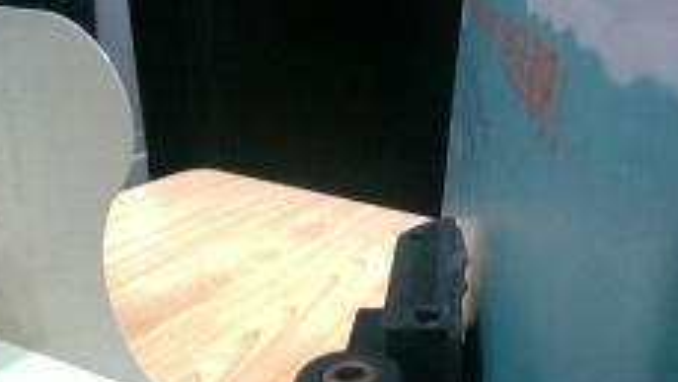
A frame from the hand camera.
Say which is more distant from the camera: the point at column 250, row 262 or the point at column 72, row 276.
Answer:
point at column 250, row 262
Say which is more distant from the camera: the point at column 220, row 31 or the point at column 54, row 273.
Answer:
point at column 220, row 31
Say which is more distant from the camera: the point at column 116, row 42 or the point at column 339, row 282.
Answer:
point at column 116, row 42
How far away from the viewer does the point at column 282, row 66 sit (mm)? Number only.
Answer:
1391
